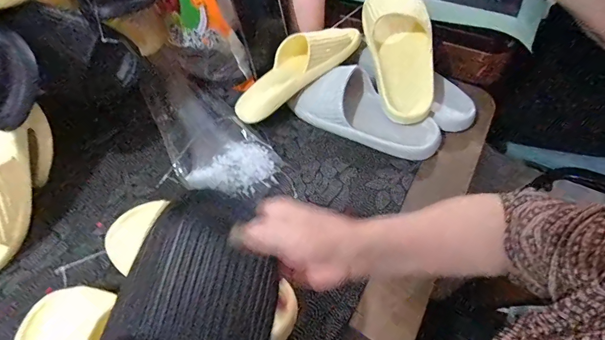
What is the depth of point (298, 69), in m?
0.541
